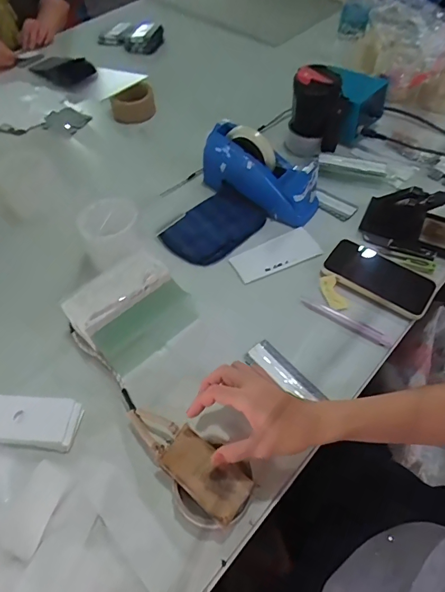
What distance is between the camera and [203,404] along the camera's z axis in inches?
17.33

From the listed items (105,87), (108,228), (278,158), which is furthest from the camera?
(105,87)

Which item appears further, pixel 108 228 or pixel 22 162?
pixel 22 162

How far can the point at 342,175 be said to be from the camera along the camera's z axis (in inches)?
30.38

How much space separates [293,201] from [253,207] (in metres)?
0.072

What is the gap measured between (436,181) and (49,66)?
37.05 inches

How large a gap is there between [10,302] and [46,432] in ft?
1.043

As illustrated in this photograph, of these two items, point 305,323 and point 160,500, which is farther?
point 305,323

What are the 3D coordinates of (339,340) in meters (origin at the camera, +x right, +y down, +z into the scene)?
(0.166, 0.063, 0.585)

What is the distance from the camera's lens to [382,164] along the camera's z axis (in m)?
0.775

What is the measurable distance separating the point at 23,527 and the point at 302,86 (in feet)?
2.480

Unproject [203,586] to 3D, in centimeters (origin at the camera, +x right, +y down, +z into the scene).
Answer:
(-2.0, 29.7, 41.8)

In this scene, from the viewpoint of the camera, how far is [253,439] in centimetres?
41.8

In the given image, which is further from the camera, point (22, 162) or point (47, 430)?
point (22, 162)

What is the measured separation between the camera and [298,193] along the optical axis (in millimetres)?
672

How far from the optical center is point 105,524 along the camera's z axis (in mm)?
442

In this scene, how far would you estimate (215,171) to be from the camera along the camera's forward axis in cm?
72.2

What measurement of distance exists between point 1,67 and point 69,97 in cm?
26.5

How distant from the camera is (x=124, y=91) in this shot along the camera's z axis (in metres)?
0.887

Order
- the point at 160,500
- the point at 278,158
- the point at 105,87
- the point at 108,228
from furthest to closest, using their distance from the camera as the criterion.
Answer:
the point at 105,87 → the point at 278,158 → the point at 108,228 → the point at 160,500

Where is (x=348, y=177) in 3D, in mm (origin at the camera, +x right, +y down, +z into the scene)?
(236, -223, 768)

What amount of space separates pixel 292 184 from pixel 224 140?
0.139 m

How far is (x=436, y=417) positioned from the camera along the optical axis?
0.418 m
